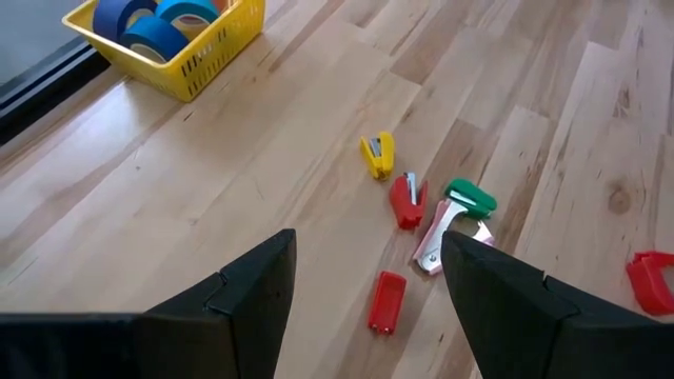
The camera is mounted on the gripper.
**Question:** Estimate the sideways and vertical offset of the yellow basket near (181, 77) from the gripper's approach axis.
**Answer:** 0.143m left, 0.049m up

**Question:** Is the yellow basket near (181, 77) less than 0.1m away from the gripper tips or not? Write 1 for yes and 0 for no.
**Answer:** 0

